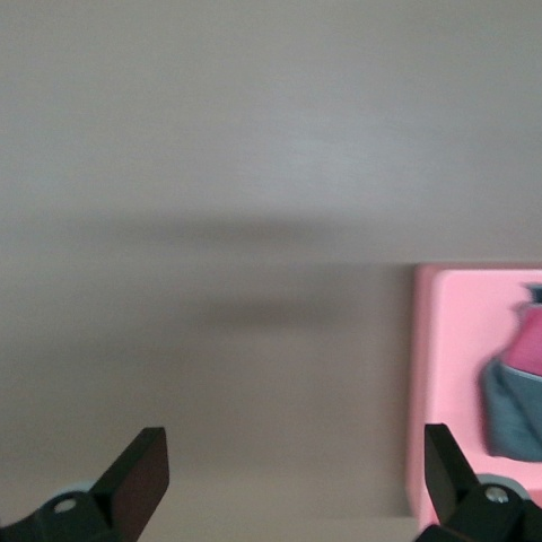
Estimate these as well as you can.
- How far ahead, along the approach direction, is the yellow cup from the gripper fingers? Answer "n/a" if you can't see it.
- n/a
- Tell me the along-axis distance from the gripper's tips to the cloth. Answer "n/a" if you can't see it.
- 32 centimetres
